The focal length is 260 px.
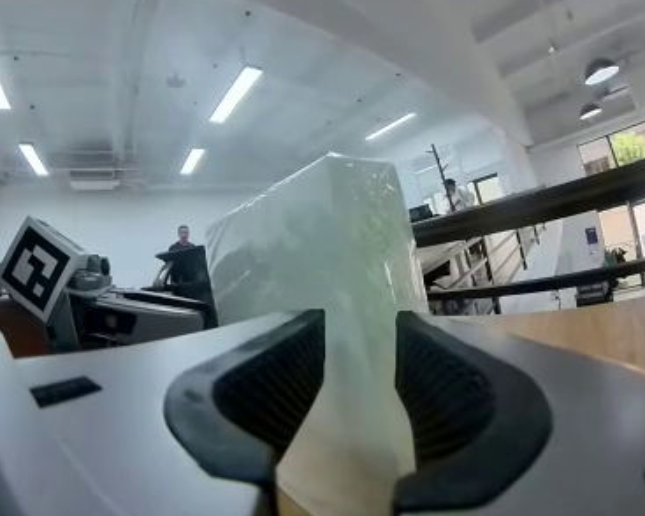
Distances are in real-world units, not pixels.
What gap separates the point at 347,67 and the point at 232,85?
2.081 m

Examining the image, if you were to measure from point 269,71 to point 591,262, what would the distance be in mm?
8752

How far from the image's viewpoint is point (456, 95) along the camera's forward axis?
220.9 cm

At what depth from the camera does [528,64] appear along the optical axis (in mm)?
3217

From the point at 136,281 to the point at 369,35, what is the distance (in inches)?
226.38

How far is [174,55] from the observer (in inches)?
99.62

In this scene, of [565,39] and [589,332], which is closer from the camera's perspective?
[589,332]

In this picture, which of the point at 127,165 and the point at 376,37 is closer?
the point at 376,37

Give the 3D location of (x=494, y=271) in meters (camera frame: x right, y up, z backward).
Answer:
(1.385, -0.171, -1.947)

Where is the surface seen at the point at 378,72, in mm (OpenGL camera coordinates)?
(912, 3158, -3763)

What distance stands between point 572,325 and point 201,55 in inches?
160.22

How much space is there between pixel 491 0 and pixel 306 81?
3.188 meters

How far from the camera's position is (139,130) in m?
3.905

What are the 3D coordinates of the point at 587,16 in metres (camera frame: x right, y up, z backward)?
(4.275, 3.615, -1.803)

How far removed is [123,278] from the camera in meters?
4.835

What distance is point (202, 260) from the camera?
97.5cm

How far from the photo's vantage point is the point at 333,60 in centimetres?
328.0

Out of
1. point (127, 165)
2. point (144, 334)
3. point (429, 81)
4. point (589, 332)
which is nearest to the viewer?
point (144, 334)

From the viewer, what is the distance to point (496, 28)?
2521 millimetres

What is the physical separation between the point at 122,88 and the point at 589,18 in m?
7.444

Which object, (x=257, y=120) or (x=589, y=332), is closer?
(x=589, y=332)

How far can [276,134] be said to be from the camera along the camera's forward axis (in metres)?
5.247

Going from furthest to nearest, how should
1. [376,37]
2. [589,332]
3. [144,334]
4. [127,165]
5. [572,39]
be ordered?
[127,165] > [572,39] > [376,37] > [589,332] > [144,334]
